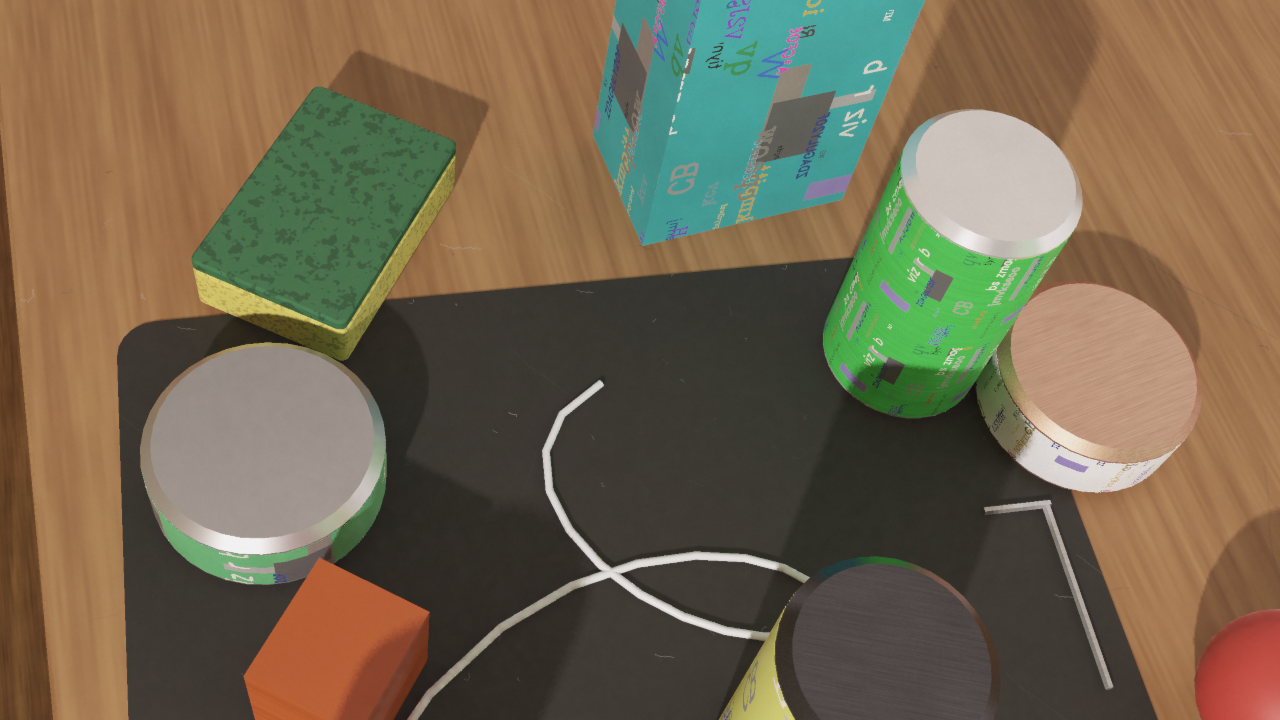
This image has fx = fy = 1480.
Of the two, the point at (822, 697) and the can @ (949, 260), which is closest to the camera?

the point at (822, 697)

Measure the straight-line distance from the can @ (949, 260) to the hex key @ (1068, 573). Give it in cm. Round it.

15 cm

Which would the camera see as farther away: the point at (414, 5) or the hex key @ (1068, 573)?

the point at (414, 5)

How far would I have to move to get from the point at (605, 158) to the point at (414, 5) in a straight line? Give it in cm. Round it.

12 cm

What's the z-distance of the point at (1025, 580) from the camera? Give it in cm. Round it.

58 cm

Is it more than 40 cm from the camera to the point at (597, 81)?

yes

